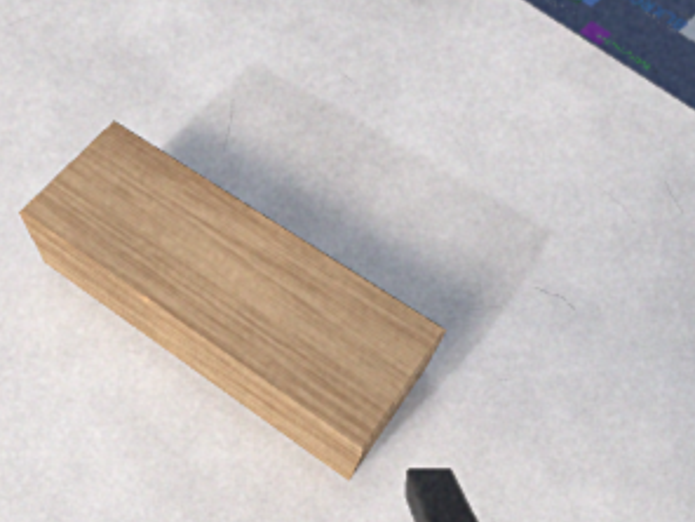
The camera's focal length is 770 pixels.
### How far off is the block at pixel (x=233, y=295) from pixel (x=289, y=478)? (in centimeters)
7.5cm

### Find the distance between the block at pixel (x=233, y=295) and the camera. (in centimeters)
28.1cm

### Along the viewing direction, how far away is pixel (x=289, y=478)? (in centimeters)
29.3cm

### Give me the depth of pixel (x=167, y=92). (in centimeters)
37.8cm

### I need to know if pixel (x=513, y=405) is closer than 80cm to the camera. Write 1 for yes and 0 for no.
1

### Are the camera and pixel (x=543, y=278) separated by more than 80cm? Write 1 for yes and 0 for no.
0

